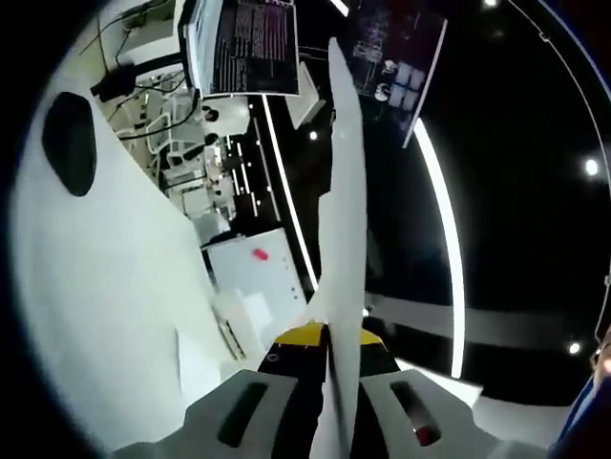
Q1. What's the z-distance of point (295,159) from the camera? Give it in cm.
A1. 409

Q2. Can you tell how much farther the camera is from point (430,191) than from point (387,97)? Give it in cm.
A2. 149

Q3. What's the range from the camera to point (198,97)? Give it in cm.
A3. 24

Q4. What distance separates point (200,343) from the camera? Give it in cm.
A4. 36

